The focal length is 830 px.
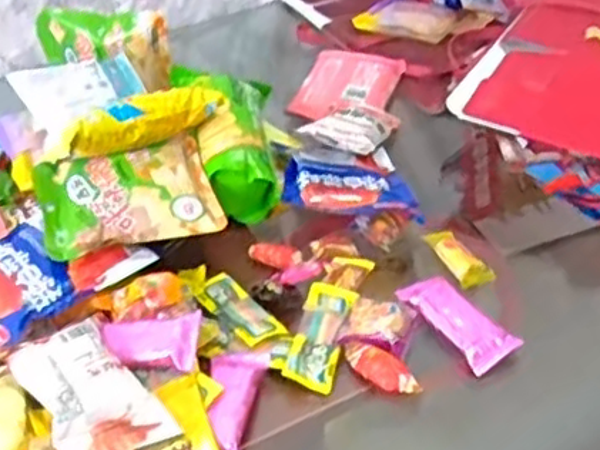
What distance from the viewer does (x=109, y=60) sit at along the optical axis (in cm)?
83.3

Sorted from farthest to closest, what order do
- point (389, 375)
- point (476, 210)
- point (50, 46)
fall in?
1. point (476, 210)
2. point (50, 46)
3. point (389, 375)

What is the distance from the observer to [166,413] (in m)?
0.57

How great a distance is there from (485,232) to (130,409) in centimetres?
100.2

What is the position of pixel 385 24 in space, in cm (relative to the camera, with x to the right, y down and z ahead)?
(11.1, -26.1, 107.4)

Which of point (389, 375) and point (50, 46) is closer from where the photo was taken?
point (389, 375)

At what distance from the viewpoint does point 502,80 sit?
0.79 meters

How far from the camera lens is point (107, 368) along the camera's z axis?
0.58 m

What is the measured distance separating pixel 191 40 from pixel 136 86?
1.289 ft

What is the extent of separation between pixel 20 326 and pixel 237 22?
65.8 centimetres

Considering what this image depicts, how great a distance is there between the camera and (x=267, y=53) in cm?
117.6

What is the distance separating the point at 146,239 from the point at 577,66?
439 mm

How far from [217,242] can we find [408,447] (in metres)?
0.52

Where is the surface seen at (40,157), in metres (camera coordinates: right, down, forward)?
(-0.240, -0.063, 0.756)

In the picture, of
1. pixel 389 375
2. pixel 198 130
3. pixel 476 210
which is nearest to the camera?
pixel 389 375

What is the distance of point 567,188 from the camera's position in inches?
29.84

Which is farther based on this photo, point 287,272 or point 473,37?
point 473,37

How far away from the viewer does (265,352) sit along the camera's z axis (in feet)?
2.06

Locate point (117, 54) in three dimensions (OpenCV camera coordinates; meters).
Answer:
(-0.191, -0.179, 0.856)

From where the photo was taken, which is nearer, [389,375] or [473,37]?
[389,375]

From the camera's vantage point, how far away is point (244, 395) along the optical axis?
586 millimetres

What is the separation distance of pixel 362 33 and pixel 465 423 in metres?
0.52

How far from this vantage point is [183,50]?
1.19 m
